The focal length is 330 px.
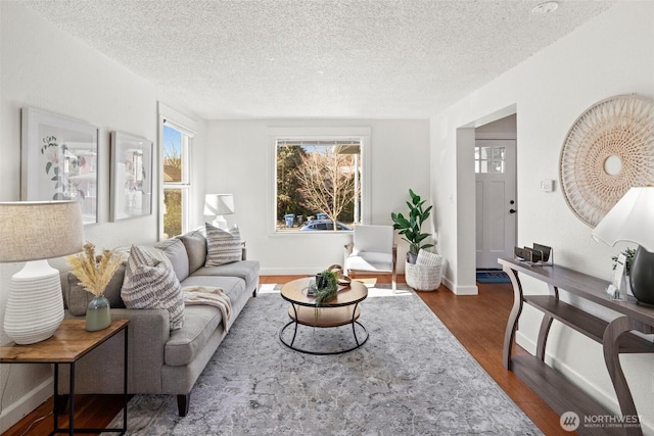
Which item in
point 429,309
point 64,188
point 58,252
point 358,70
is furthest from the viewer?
point 429,309

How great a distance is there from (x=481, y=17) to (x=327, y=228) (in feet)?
12.2

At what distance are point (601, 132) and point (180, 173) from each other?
458cm

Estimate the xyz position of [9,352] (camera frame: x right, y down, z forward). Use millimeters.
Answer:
(-1517, 645, 1587)

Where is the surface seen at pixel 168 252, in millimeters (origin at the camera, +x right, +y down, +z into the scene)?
(-1506, 329, 3146)

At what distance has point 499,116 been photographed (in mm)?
3531

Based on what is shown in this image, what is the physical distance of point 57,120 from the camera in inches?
88.1

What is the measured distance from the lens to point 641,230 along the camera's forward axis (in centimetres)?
153

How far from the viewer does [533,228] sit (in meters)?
2.79

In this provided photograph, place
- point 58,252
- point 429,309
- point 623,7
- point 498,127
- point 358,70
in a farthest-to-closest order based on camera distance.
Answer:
1. point 498,127
2. point 429,309
3. point 358,70
4. point 623,7
5. point 58,252

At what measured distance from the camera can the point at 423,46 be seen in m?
2.62

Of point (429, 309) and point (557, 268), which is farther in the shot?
point (429, 309)

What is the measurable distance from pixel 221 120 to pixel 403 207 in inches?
126

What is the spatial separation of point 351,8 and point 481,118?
2.27m

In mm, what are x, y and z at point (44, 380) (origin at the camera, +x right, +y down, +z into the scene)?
(-1827, 1051, 2146)

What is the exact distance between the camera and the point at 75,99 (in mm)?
2463

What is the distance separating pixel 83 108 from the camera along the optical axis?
255cm

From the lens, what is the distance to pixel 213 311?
2473 mm

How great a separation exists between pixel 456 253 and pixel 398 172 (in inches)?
64.4

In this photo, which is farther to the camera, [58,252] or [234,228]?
[234,228]

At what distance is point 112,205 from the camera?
9.48 ft

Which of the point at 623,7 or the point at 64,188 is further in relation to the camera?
the point at 64,188

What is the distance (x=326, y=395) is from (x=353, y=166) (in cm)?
381
